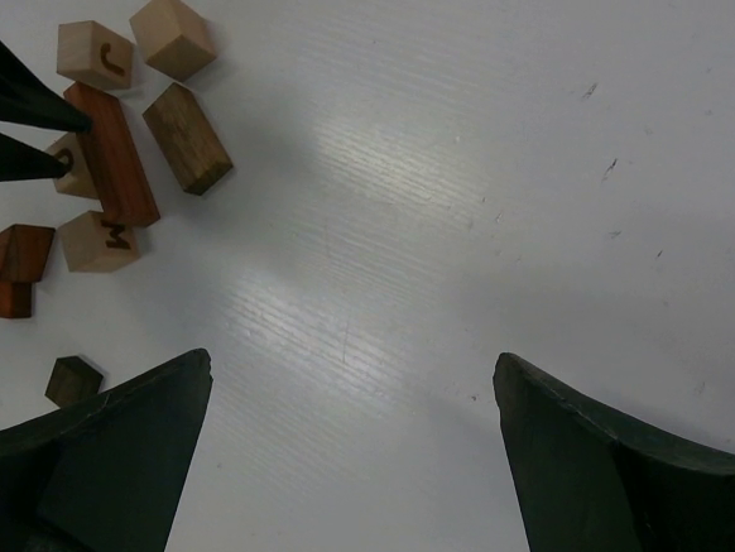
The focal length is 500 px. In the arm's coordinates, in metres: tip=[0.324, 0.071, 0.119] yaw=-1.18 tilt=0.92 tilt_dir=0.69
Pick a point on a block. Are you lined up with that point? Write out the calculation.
Block: at (172, 34)
Going straight down, the gripper lands at: (438, 336)
Offset right in the picture ≈ -0.136 m
Offset up in the picture ≈ 0.160 m
Picture right, in the arm's axes = (cos(yaw), sin(yaw)) = (cos(-1.18), sin(-1.18)) = (0.381, -0.925)
Picture up, in the arm's axes = (-sin(yaw), cos(yaw)) = (0.925, 0.381)
Move = offset right · picture right + offset up · picture up = -0.136 · (0.381, -0.925) + 0.160 · (0.925, 0.381) = (0.096, 0.187) m
Target = tip + move = (0.324, 0.071) + (0.096, 0.187) = (0.420, 0.258) m
Length of the move = √(0.096² + 0.187²) = 0.210 m
Lined up (within 0.02 m)? 0.210 ≥ 0.02, so no
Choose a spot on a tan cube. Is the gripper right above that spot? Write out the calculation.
Tan cube: at (99, 245)
Going straight down, the gripper lands at: (438, 336)
Offset right in the picture ≈ -0.196 m
Offset up in the picture ≈ 0.049 m
Picture right, in the arm's axes = (cos(yaw), sin(yaw)) = (cos(-1.18), sin(-1.18)) = (0.381, -0.925)
Picture up, in the arm's axes = (-sin(yaw), cos(yaw)) = (0.925, 0.381)
Move = offset right · picture right + offset up · picture up = -0.196 · (0.381, -0.925) + 0.049 · (0.925, 0.381) = (-0.029, 0.200) m
Target = tip + move = (0.324, 0.071) + (-0.029, 0.200) = (0.295, 0.271) m
Length of the move = √((-0.029)² + 0.200²) = 0.202 m
Lined up (within 0.02 m)? 0.202 ≥ 0.02, so no
